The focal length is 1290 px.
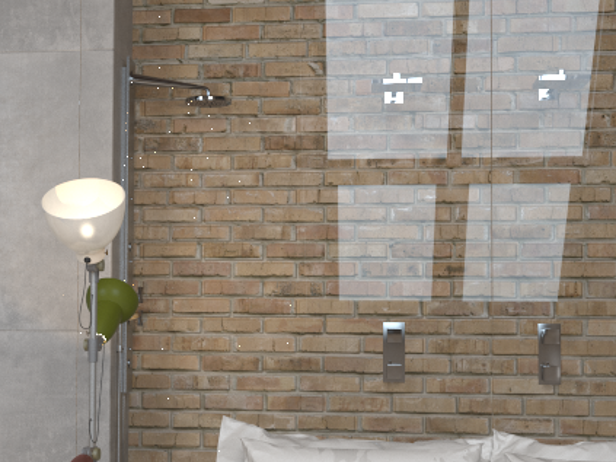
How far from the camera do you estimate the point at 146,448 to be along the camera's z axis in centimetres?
439

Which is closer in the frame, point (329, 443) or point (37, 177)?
point (329, 443)

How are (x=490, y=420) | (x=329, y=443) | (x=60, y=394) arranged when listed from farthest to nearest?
(x=60, y=394), (x=490, y=420), (x=329, y=443)

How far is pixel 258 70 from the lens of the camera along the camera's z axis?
449 centimetres

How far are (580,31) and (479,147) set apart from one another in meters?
0.51

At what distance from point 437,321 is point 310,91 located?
0.89 meters

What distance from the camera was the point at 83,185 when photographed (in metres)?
4.06

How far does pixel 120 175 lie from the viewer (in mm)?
4475

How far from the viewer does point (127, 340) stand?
4.43 metres

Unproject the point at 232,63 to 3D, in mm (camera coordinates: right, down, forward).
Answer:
(-264, -579, 4494)

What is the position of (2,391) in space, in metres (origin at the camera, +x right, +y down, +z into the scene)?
(-1.22, 0.64, 5.07)

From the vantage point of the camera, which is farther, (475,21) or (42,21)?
(42,21)

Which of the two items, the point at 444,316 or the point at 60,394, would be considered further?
the point at 60,394

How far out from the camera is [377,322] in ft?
14.4

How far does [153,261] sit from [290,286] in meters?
0.48

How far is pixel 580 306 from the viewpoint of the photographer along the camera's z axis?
4.38 m

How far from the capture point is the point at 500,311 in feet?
14.4

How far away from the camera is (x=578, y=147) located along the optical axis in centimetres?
442

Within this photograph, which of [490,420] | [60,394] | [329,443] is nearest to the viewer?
[329,443]

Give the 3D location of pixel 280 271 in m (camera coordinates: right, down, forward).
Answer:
(-0.10, 0.14, 4.43)

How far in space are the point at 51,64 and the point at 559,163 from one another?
6.74ft

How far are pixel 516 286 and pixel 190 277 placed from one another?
1092 mm

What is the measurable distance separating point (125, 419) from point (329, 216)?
0.99 metres
